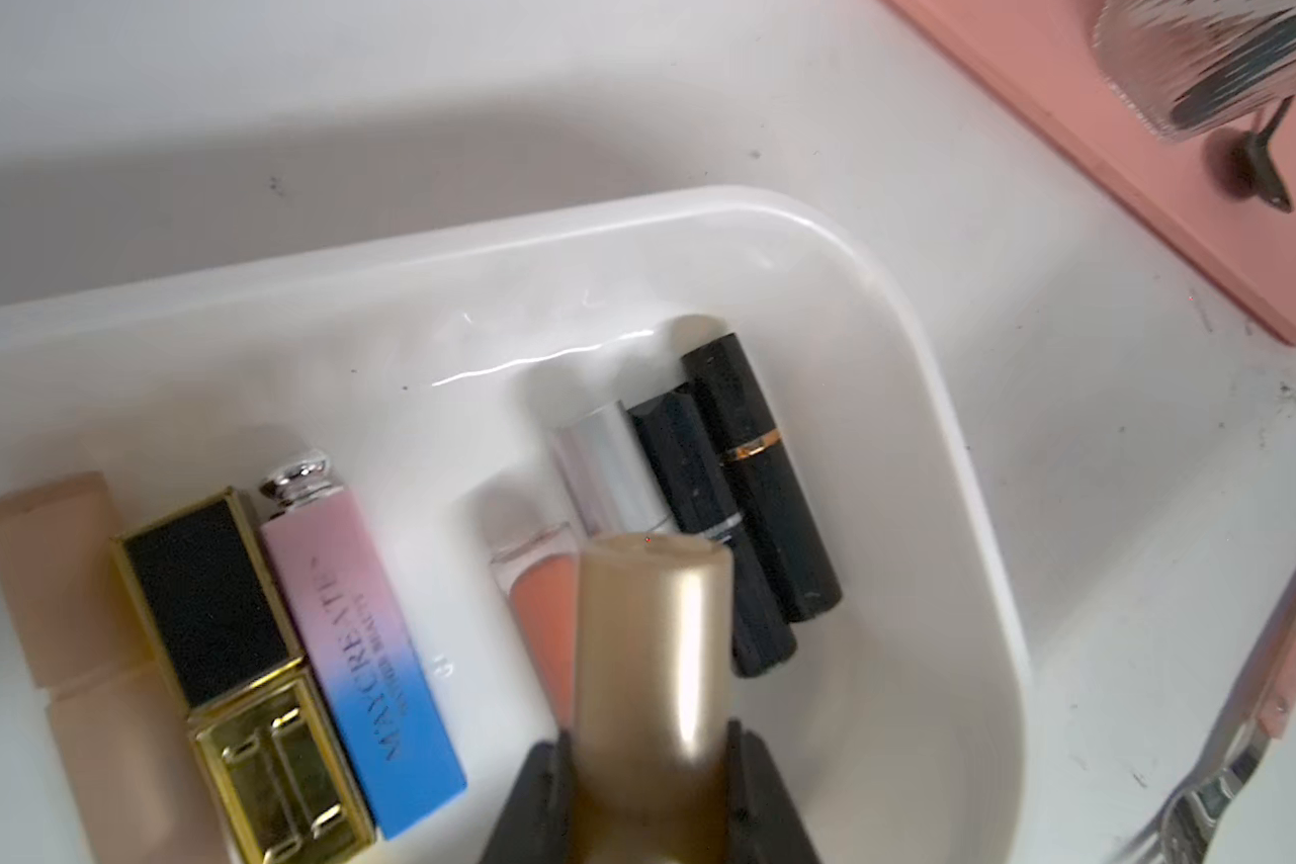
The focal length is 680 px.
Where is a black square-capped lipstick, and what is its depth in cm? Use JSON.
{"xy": [722, 382], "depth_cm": 19.4}
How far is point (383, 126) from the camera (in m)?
0.191
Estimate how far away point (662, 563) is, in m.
0.086
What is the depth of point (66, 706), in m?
0.132
